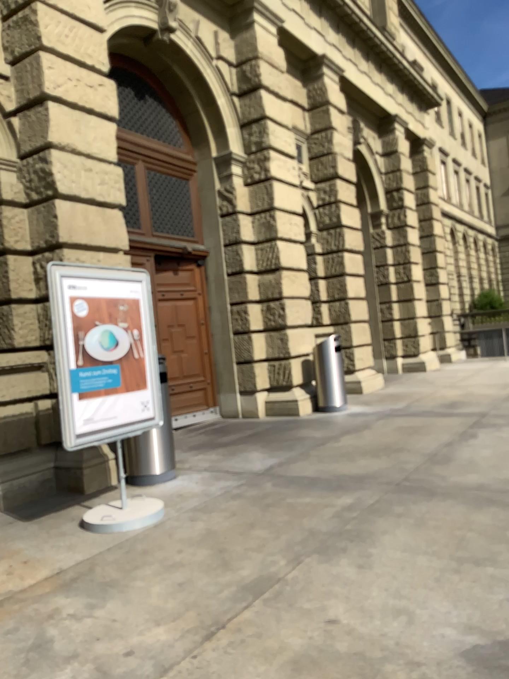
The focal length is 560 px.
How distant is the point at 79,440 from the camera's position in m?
4.28

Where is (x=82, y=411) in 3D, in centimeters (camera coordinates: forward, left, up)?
(429, 132, -61)

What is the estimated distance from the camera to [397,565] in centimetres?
312

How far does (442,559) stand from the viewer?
3129 mm

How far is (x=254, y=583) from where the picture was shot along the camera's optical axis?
3.07 m

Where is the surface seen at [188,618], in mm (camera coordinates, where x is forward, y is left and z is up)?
(2771, 324, -1421)

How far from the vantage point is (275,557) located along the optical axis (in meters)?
3.40

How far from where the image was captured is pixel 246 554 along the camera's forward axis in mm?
3496

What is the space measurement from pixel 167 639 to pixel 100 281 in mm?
2811

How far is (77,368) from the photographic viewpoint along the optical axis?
170 inches

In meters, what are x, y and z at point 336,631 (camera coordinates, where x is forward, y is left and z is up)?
(2.53, -0.38, -1.36)

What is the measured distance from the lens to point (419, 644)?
2.37 metres

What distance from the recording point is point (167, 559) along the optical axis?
3559 mm

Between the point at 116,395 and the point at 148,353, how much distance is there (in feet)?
1.69

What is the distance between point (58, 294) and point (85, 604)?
218cm
